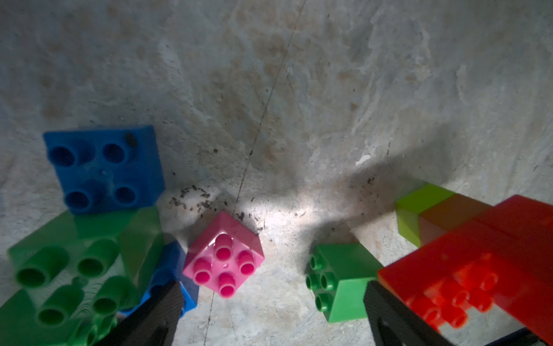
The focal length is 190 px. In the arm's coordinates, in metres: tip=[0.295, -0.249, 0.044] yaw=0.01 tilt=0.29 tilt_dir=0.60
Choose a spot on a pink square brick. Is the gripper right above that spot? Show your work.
Pink square brick: at (224, 264)
Where the gripper would land: (264, 256)
Offset right in the image: about -0.022 m
Offset up in the image: about 0.000 m
Image right, in the arm's axes = (cos(yaw), sin(yaw)) = (cos(0.01), sin(0.01)) = (1.000, 0.010)
Image up, in the arm's axes = (-sin(yaw), cos(yaw)) = (-0.010, 1.000)
Move = offset right * image right + offset up * image up = -0.022 * (1.000, 0.010) + 0.000 * (-0.010, 1.000) = (-0.022, 0.000) m
New position = tip + move = (0.295, -0.249) + (-0.022, 0.000) = (0.273, -0.249) m
Length of the move = sqrt((-0.022)^2 + 0.000^2) = 0.022 m
Lined up (within 0.02 m)? 0.022 >= 0.02, so no
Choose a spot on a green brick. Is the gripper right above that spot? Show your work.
Green brick: at (344, 278)
Where the gripper would land: (264, 256)
Offset right in the image: about 0.046 m
Offset up in the image: about -0.013 m
Image right, in the arm's axes = (cos(yaw), sin(yaw)) = (cos(0.01), sin(0.01)) = (1.000, 0.010)
Image up, in the arm's axes = (-sin(yaw), cos(yaw)) = (-0.010, 1.000)
Move = offset right * image right + offset up * image up = 0.046 * (1.000, 0.010) + (-0.013) * (-0.010, 1.000) = (0.046, -0.013) m
New position = tip + move = (0.295, -0.249) + (0.046, -0.013) = (0.341, -0.262) m
Length of the move = sqrt(0.046^2 + (-0.013)^2) = 0.048 m
Lined up (within 0.02 m)? 0.048 >= 0.02, so no
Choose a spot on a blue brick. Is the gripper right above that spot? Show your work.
Blue brick: at (104, 167)
Where the gripper would land: (264, 256)
Offset right in the image: about -0.066 m
Offset up in the image: about 0.056 m
Image right, in the arm's axes = (cos(yaw), sin(yaw)) = (cos(0.01), sin(0.01)) = (1.000, 0.010)
Image up, in the arm's axes = (-sin(yaw), cos(yaw)) = (-0.010, 1.000)
Move = offset right * image right + offset up * image up = -0.066 * (1.000, 0.010) + 0.056 * (-0.010, 1.000) = (-0.067, 0.055) m
New position = tip + move = (0.295, -0.249) + (-0.067, 0.055) = (0.228, -0.194) m
Length of the move = sqrt((-0.067)^2 + 0.055^2) = 0.087 m
Lined up (within 0.02 m)? 0.087 >= 0.02, so no
